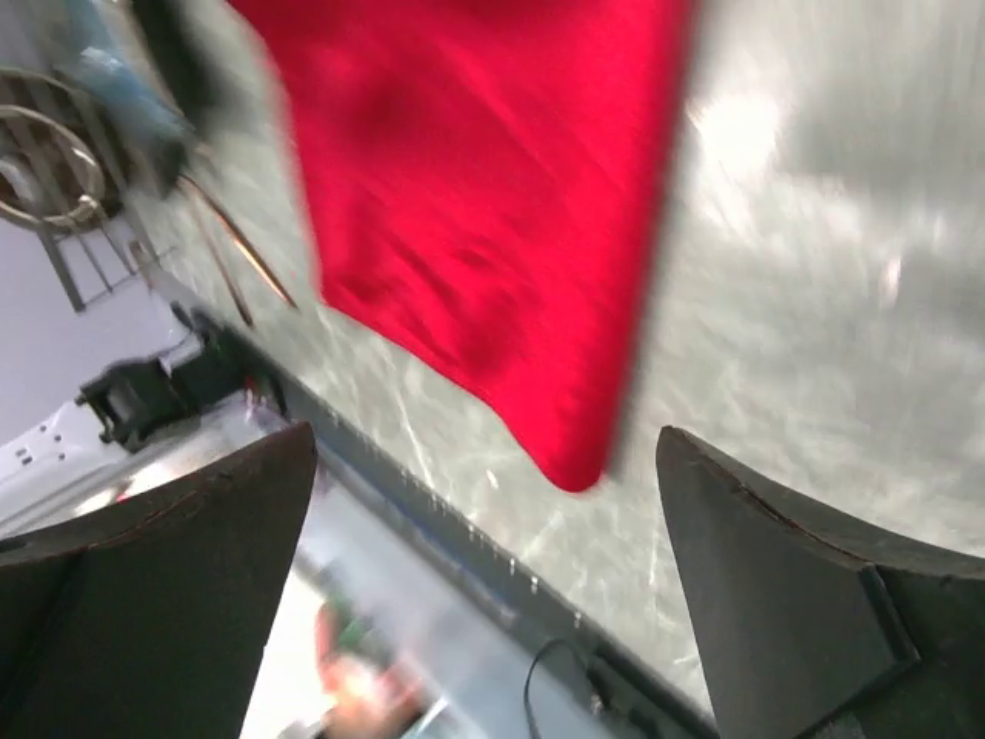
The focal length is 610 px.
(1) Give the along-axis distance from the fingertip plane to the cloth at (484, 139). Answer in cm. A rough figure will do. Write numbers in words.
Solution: fourteen centimetres
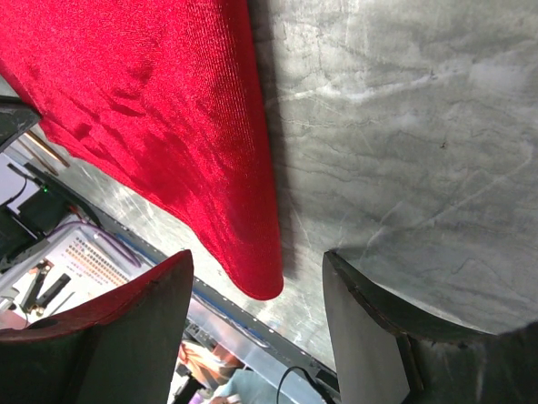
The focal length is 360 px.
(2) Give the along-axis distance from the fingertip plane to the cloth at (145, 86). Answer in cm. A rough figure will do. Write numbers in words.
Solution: five centimetres
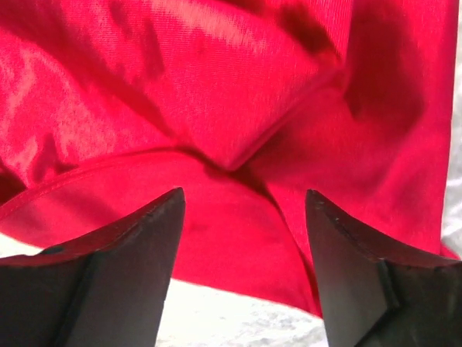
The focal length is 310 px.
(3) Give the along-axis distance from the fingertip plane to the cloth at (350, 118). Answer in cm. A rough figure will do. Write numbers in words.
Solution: five centimetres
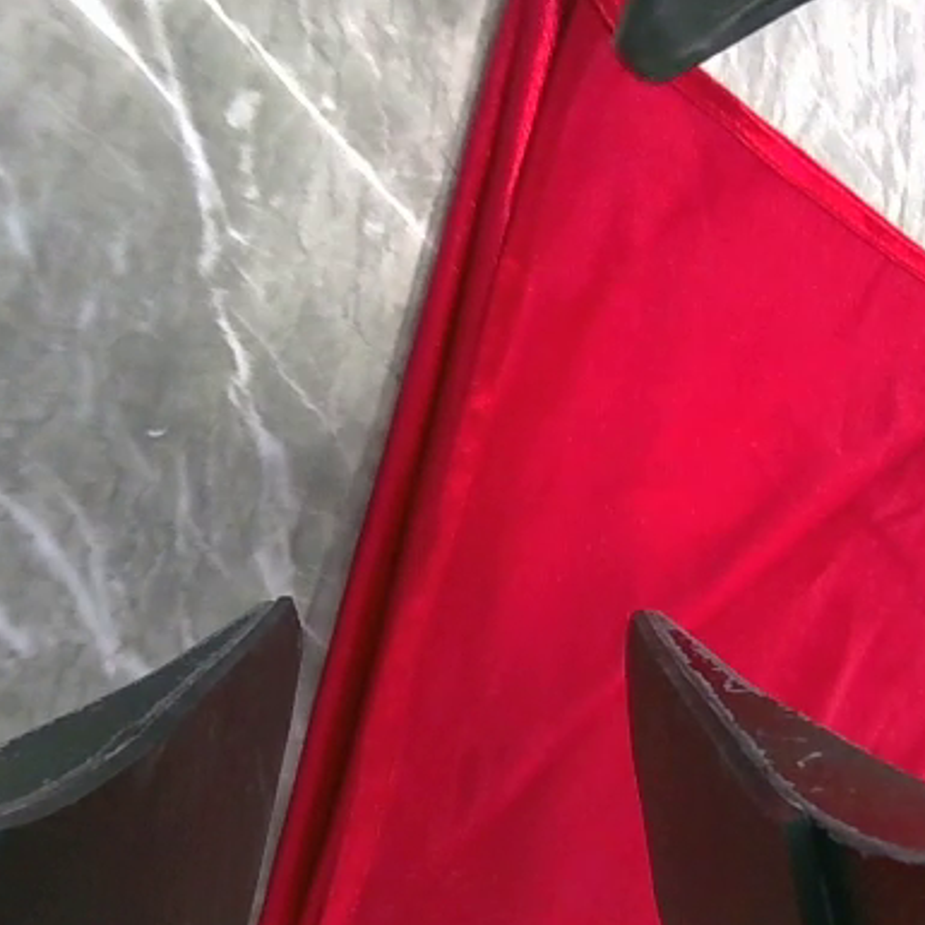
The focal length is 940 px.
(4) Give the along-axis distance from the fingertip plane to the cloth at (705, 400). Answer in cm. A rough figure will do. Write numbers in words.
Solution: ten centimetres
